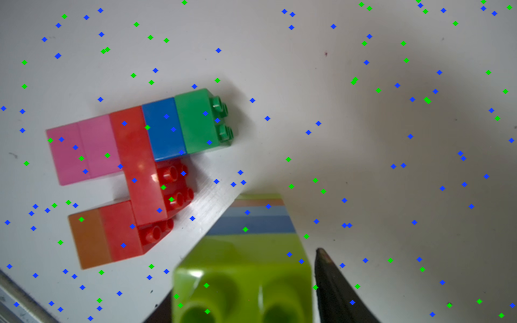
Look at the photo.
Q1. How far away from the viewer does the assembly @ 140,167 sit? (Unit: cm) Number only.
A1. 10.7

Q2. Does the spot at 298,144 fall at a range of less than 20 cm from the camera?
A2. yes

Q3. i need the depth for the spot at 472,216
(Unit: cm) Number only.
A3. 13.8

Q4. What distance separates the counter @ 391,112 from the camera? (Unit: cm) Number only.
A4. 13.4

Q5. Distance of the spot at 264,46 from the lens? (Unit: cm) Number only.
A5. 12.9

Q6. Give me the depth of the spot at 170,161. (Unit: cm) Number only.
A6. 11.8

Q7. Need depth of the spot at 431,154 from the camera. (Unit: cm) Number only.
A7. 13.6

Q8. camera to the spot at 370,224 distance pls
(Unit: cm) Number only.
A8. 13.6

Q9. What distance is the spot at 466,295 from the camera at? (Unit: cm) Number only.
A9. 14.0

